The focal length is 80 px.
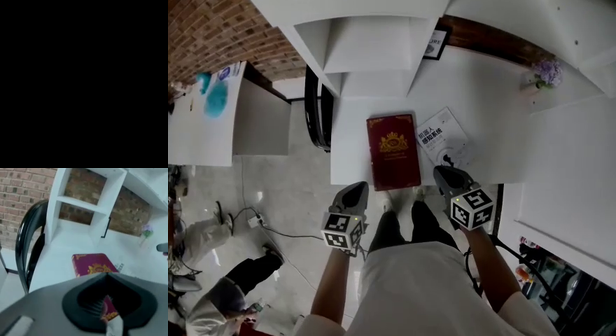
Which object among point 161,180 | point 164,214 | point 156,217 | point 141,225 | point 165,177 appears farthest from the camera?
point 141,225

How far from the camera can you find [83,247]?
501 millimetres

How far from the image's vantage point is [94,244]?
1.652 feet

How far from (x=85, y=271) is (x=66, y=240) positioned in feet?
0.896

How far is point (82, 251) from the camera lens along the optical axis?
0.465 metres

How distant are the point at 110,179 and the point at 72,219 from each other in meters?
0.441

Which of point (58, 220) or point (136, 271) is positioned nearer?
point (136, 271)

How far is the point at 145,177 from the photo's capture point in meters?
0.358

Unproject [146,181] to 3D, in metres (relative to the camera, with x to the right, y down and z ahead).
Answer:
(0.549, -0.648, 0.376)

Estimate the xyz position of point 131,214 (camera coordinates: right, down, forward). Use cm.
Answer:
(50.7, -40.2, 67.3)

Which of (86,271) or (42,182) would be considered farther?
(42,182)

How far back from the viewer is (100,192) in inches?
20.41

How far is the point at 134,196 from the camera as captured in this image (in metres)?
0.542

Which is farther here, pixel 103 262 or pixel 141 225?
pixel 141 225

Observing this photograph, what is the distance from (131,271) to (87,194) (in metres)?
0.655

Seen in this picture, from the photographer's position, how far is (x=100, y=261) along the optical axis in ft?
1.186

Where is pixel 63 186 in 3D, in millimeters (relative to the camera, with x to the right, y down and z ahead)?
(-134, -344, 341)

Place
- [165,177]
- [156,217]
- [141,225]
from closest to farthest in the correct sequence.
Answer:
[165,177] < [156,217] < [141,225]

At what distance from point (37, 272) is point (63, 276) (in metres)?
0.100

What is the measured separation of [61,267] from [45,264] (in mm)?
69

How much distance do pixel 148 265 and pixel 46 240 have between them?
2.463ft

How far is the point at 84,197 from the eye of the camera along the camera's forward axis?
53.9cm

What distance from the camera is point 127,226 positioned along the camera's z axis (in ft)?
2.531
